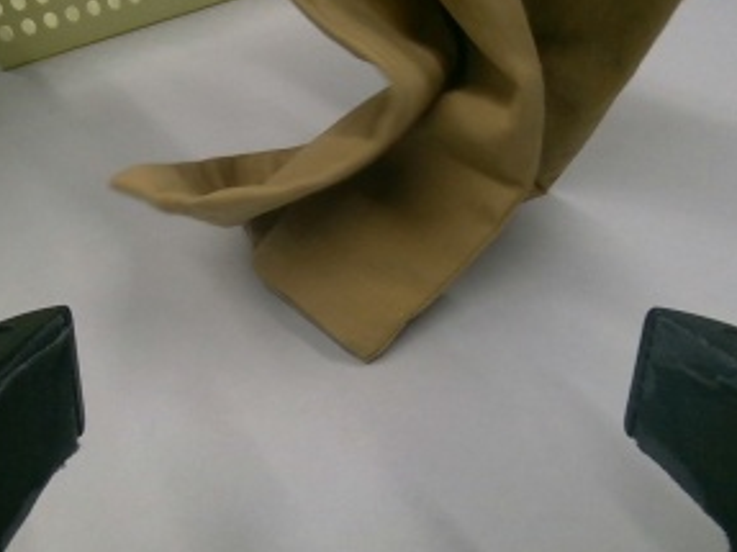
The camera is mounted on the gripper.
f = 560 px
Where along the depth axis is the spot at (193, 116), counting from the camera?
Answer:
about 28.9cm
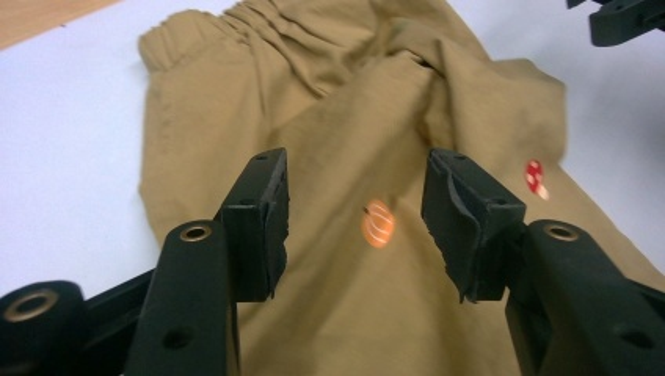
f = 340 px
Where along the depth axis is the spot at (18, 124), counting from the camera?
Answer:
about 20.8cm
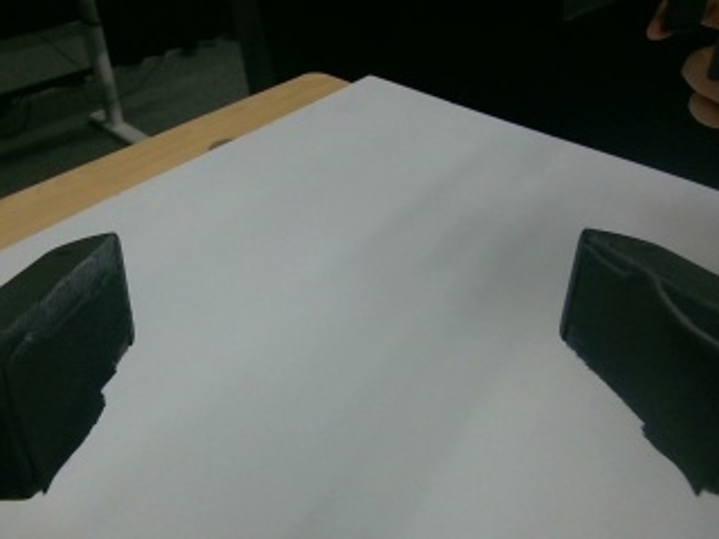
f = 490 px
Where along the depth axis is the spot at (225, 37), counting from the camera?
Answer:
about 264.7cm
